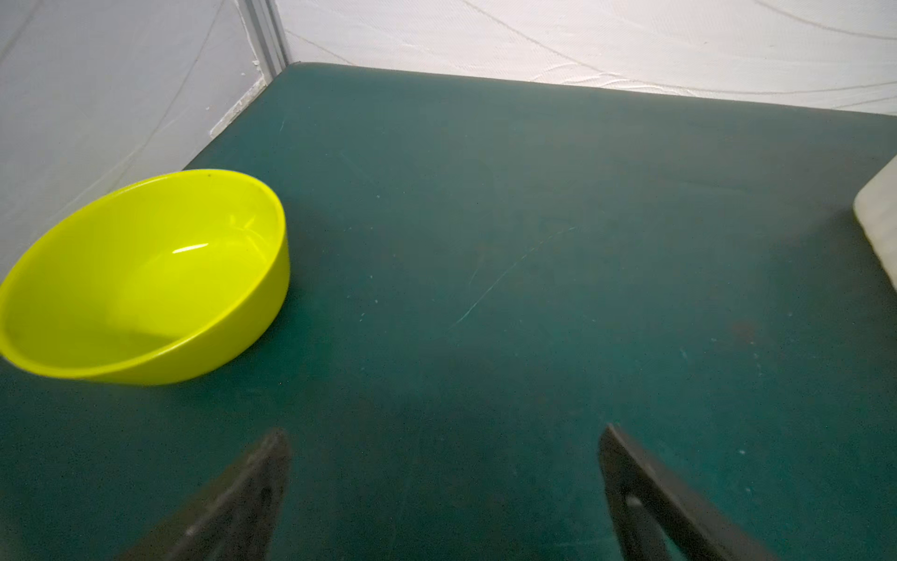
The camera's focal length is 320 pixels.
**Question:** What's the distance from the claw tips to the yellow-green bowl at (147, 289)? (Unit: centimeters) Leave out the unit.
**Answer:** 19.7

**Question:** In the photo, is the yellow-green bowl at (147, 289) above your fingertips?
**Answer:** yes

